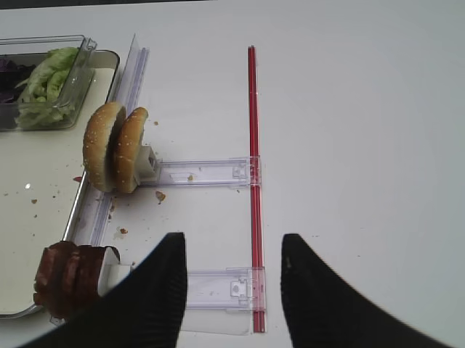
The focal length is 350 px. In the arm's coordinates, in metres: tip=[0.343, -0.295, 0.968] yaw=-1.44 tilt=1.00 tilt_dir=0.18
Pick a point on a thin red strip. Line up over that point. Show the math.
Thin red strip: pixel (252, 159)
Where the gripper would land: (250, 342)
Gap right in the image ≈ 0.007 m
Gap up in the image ≈ 0.181 m
Image right, in the arm's axes = (cos(yaw), sin(yaw)) = (cos(-1.44), sin(-1.44)) = (0.130, -0.991)
Image up, in the arm's axes = (-sin(yaw), cos(yaw)) = (0.991, 0.130)
Move = gap right × image right + gap up × image up = 0.007 × (0.130, -0.991) + 0.181 × (0.991, 0.130) = (0.180, 0.017) m
New position = tip + move = (0.343, -0.295) + (0.180, 0.017) = (0.523, -0.278) m
Distance to move = √(0.180² + 0.017²) = 0.181 m
Lined up already (within 0.02 m)? 0.181 ≥ 0.02, so no
